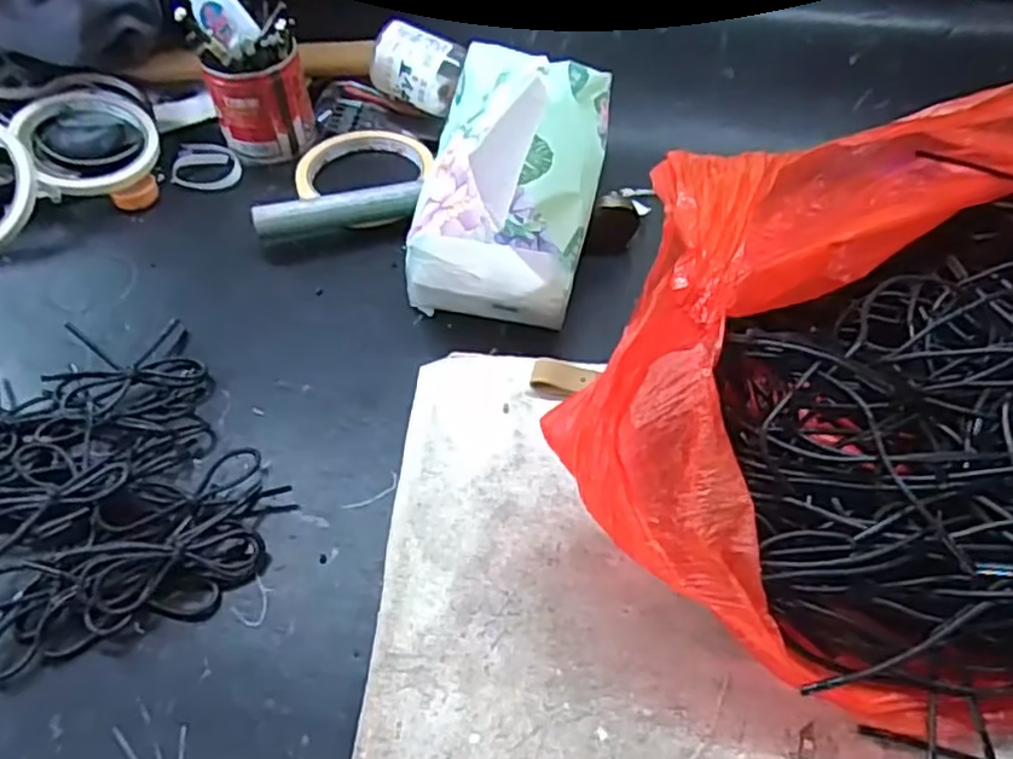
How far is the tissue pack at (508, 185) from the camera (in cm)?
42.7
